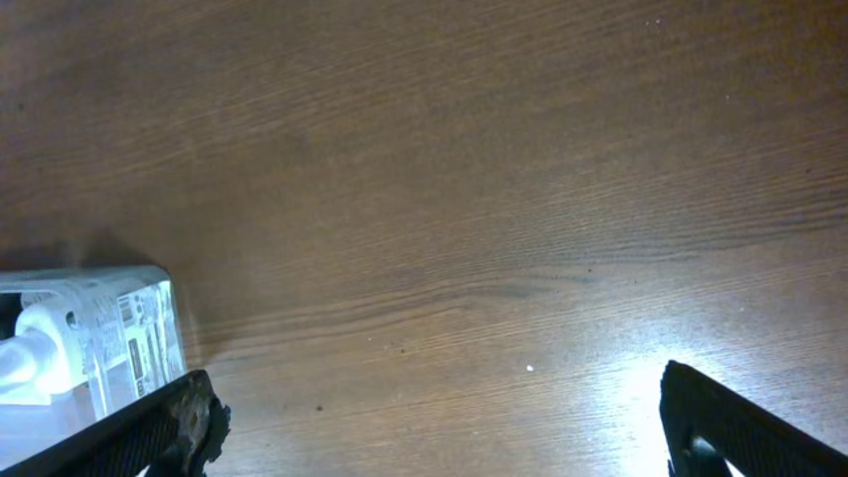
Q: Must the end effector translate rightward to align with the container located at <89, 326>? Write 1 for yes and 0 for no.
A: 0
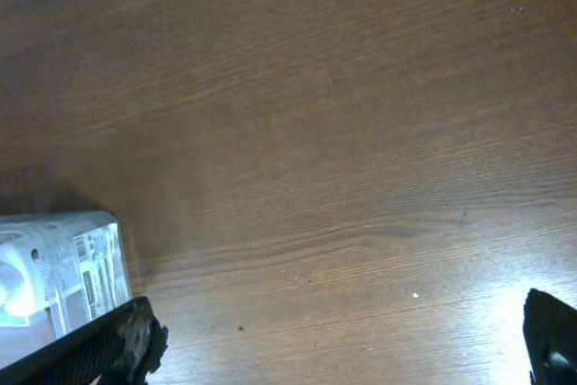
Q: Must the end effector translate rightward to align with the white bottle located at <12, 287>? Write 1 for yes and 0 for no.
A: 0
